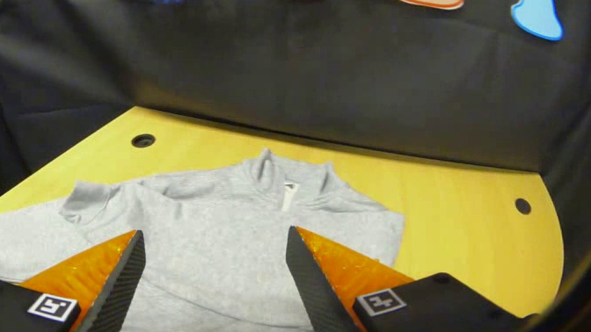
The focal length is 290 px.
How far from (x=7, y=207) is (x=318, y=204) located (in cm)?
55.7

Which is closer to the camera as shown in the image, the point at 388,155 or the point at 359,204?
the point at 359,204

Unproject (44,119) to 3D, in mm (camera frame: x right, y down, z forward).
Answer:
(-732, -127, 581)

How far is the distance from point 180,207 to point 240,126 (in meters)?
0.314

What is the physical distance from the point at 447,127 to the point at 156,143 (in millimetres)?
638

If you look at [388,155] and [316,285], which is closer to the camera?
[316,285]

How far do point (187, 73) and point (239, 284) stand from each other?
49.7cm

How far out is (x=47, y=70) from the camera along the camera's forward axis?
0.504m

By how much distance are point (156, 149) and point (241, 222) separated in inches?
11.68

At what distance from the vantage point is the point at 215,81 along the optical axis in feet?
1.841

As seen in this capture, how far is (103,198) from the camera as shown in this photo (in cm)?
39.8

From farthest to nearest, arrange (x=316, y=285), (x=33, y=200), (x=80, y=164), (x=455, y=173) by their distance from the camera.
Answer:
(x=455, y=173)
(x=80, y=164)
(x=33, y=200)
(x=316, y=285)

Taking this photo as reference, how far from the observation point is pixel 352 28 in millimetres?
450

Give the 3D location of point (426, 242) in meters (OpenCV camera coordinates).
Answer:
(0.222, 0.149, 0.418)

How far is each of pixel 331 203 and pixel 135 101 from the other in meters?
0.570

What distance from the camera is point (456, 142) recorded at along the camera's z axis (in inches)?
22.31

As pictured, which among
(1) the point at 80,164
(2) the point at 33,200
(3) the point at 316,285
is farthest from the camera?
(1) the point at 80,164

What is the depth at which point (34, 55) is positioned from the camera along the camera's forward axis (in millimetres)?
470

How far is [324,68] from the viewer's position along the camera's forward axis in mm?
513

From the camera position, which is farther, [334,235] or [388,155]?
[388,155]

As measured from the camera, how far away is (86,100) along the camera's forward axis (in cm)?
59.7

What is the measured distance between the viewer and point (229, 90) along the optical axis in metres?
0.573

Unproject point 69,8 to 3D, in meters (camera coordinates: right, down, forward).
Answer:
(-0.536, -0.432, 0.421)
